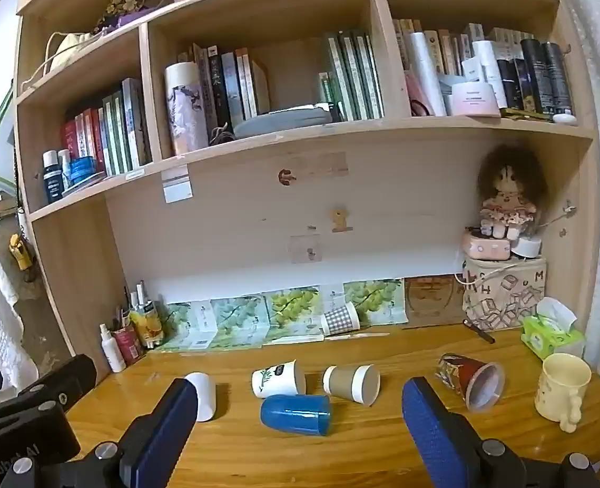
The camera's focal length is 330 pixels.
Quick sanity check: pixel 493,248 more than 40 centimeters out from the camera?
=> Yep.
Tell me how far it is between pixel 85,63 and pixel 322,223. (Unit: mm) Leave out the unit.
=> 660
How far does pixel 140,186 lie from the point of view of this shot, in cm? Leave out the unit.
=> 81.2
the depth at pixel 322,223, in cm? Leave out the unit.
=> 78.5
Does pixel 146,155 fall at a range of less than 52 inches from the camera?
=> Yep.
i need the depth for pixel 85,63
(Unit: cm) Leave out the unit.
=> 47.6
